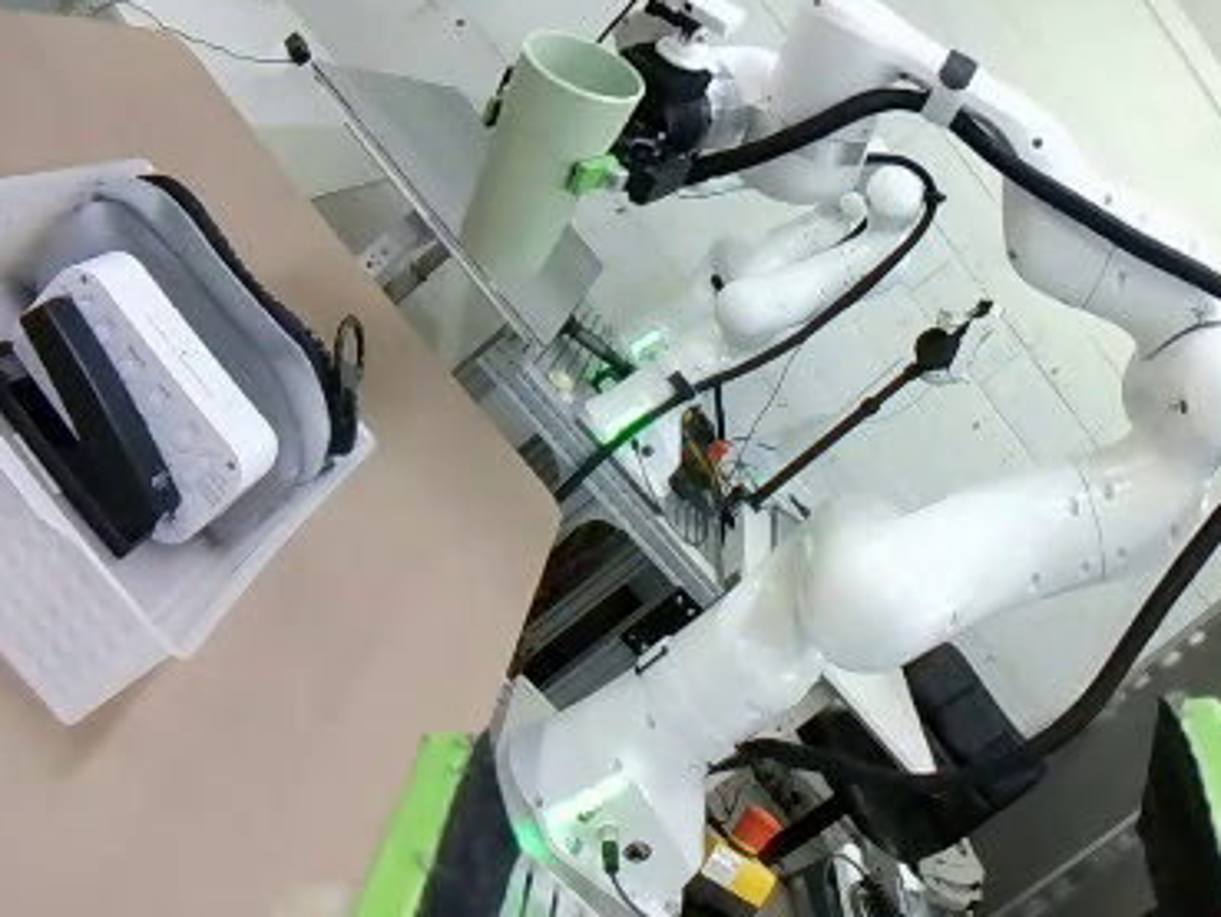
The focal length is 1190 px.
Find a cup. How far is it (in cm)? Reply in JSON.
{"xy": [544, 153], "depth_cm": 74.4}
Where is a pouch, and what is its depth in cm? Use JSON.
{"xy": [289, 345], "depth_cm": 56.2}
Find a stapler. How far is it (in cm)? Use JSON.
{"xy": [51, 412], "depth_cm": 47.6}
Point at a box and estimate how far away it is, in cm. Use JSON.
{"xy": [177, 372], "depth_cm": 50.4}
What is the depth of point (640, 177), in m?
0.832
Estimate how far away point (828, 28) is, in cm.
87.3
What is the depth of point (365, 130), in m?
2.062
